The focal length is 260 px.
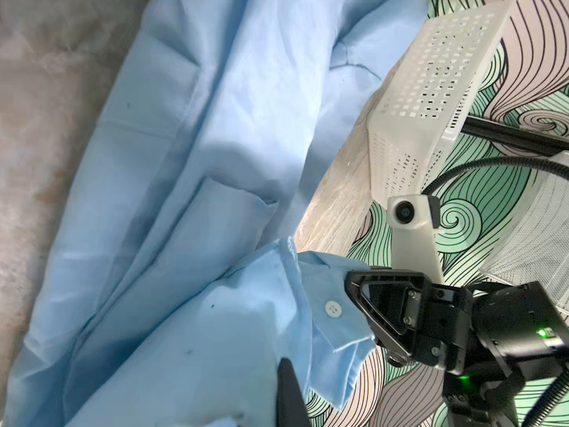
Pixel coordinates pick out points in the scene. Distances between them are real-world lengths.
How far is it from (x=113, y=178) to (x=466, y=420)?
34.2 centimetres

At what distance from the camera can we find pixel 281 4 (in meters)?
0.108

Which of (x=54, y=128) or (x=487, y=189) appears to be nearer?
(x=54, y=128)

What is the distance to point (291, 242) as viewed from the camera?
162 mm

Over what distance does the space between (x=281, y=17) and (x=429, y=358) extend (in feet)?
0.771

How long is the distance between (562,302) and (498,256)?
13.2 cm

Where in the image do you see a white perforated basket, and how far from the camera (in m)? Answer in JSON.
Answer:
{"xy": [440, 71], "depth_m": 0.364}

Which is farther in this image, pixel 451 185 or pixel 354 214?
pixel 451 185

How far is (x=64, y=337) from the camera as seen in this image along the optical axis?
12.2 centimetres

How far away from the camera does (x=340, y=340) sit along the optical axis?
0.572 feet

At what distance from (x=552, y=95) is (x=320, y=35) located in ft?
2.030

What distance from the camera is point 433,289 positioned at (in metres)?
0.231

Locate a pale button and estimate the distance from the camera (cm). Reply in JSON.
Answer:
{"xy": [332, 309], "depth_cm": 19.2}

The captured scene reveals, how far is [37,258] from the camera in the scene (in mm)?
118

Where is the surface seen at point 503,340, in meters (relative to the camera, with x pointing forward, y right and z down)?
(0.233, 0.186, 0.101)

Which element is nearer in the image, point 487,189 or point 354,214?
point 354,214

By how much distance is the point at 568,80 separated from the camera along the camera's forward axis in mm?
470

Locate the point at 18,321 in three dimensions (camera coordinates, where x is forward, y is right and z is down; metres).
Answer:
(0.122, -0.132, 0.050)

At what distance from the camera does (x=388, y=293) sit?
22.7 cm
